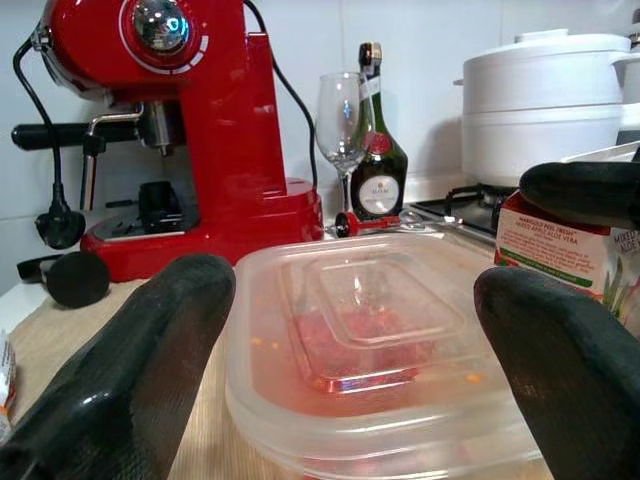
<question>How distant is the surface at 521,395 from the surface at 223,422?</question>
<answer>15.1 cm</answer>
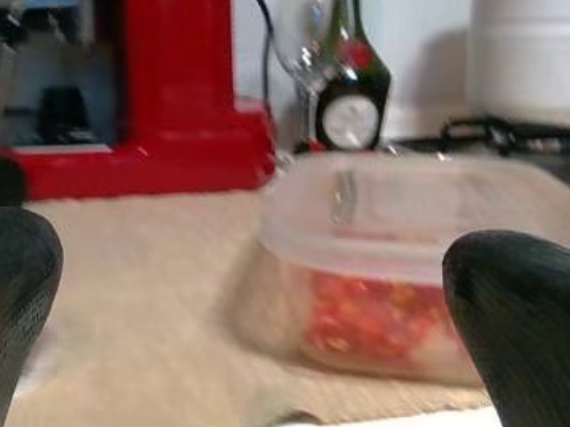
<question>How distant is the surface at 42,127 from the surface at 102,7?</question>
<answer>14.1 cm</answer>
